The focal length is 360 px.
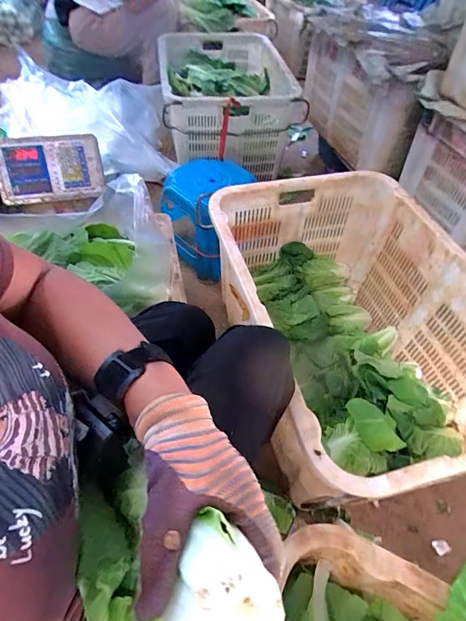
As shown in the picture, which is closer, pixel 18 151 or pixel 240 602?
pixel 240 602

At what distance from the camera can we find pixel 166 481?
0.218 metres

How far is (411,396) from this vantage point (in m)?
0.750

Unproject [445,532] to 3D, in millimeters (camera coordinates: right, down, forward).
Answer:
(440, 461, 746)

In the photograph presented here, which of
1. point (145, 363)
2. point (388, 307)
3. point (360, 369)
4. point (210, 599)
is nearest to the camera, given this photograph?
point (210, 599)

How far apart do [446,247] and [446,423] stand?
370mm

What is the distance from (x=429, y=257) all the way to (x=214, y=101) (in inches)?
32.12

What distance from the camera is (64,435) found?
240 millimetres

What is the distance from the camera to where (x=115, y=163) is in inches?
50.30

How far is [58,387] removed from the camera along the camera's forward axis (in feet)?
0.854

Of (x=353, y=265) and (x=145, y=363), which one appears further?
(x=353, y=265)

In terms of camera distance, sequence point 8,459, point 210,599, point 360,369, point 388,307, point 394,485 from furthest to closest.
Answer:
point 388,307 → point 360,369 → point 394,485 → point 8,459 → point 210,599

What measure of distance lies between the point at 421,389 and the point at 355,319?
10.40 inches

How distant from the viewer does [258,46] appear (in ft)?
4.653

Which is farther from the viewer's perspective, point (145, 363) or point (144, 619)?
point (145, 363)

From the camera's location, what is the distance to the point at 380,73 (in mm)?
1042

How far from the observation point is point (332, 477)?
45.9 centimetres

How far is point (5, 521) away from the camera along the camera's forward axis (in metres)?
0.182

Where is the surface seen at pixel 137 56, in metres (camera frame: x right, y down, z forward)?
(-0.400, -1.068, 1.508)

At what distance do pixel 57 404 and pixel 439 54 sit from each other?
1422mm

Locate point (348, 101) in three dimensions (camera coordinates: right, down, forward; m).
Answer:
(0.388, -0.699, 1.203)

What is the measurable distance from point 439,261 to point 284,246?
1.290 ft

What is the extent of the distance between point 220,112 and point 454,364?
102.0 cm
